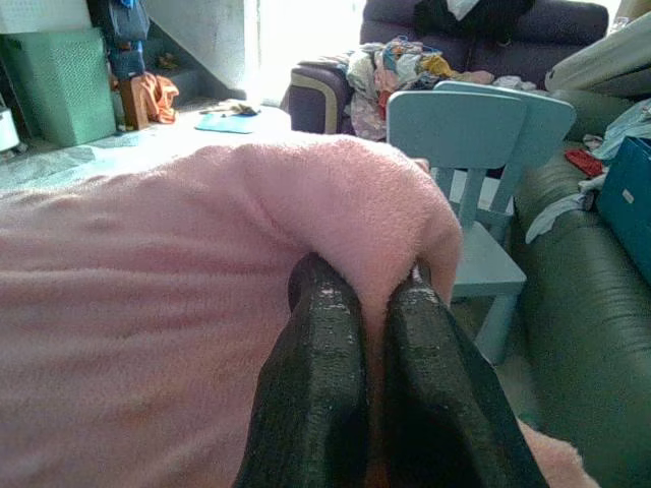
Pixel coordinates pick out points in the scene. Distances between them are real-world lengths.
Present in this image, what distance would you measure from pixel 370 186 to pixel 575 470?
7.0 cm

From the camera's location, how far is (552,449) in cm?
8.3

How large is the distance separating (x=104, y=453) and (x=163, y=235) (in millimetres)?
58

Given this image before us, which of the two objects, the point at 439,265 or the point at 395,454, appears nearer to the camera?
the point at 395,454

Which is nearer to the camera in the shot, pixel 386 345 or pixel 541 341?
pixel 386 345

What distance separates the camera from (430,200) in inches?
3.40

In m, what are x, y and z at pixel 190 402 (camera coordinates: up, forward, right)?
(-0.036, 0.091, -0.030)

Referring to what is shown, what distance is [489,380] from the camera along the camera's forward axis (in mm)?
61

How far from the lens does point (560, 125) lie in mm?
1054

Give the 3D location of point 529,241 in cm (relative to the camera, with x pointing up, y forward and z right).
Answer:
(-0.9, 109.3, 53.4)

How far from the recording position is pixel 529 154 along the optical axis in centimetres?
111.0

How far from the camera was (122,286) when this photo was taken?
11.1 cm

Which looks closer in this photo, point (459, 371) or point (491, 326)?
point (459, 371)

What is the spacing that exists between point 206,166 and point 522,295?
111.5 cm

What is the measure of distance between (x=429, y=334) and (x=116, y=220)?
0.357 feet

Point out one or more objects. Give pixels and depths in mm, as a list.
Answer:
- pillow [336,193]: 90 mm

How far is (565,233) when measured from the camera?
976 mm

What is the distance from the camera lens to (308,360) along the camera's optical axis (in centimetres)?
6.0
